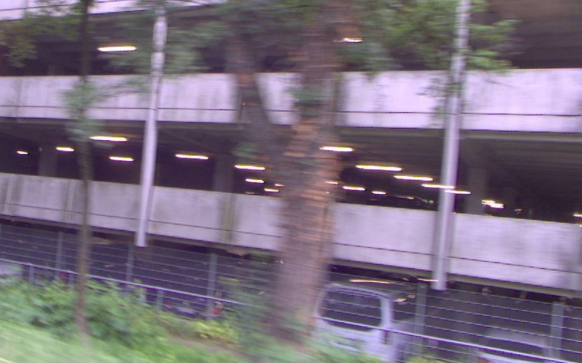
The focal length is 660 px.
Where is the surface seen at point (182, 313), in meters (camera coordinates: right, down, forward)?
(-2.58, 3.00, 15.33)

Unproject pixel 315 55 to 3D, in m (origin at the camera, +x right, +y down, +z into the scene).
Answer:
(0.18, -1.01, 5.59)

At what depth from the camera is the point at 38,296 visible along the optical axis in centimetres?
1515

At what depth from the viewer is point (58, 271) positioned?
18140 mm

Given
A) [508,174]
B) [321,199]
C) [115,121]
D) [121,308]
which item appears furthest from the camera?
[508,174]

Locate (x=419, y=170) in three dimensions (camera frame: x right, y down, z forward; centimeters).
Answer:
(448, -38, 2441)

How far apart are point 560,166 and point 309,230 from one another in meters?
13.9

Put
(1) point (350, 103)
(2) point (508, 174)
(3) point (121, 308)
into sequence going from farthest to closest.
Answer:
(2) point (508, 174), (1) point (350, 103), (3) point (121, 308)

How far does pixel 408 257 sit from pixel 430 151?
14.1ft

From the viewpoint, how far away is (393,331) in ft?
49.1

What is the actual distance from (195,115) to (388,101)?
4833 millimetres

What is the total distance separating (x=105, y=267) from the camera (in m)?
17.5

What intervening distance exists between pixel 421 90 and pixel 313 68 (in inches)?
363

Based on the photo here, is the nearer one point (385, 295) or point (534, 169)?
point (385, 295)

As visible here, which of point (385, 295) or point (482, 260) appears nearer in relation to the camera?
point (482, 260)

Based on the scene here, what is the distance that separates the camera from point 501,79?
11.4 m

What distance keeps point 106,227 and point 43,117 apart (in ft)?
12.8

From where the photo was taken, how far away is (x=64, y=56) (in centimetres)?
2377

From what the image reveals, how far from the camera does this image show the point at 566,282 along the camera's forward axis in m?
13.1

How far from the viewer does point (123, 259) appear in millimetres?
17280

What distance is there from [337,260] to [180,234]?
4.13m

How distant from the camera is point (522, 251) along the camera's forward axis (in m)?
13.5

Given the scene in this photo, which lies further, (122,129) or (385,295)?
(122,129)
